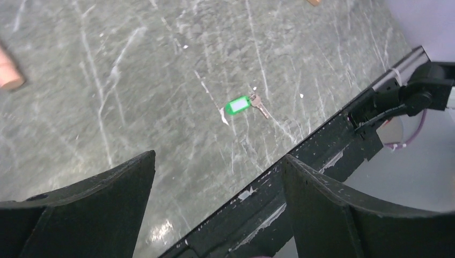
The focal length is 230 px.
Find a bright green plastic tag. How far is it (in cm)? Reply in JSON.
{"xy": [239, 104], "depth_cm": 40.9}
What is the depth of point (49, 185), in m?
0.295
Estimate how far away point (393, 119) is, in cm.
55.6
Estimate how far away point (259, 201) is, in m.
0.397
